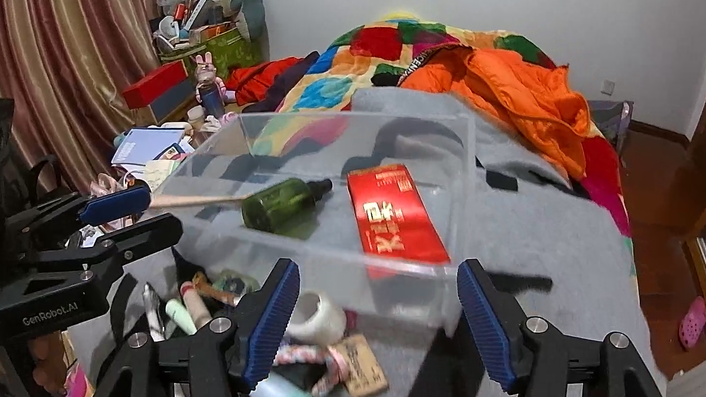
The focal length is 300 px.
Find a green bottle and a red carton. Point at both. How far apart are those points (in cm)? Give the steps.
Green bottle: at (282, 203), depth ≈ 24.2 cm
Red carton: at (394, 215), depth ≈ 23.7 cm
Difference across the image ≈ 9.3 cm
Depth difference = 24.2 − 23.7 = 0.5 cm
Total distance = √(difference across the image² + depth difference²) = √(9.3² + 0.5²) = 9.3 cm
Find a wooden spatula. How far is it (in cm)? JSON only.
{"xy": [196, 201], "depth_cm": 22.1}
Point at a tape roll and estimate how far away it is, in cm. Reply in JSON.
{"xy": [318, 316], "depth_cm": 16.7}
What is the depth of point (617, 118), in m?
1.204
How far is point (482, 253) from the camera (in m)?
0.227
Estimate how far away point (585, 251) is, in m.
0.216
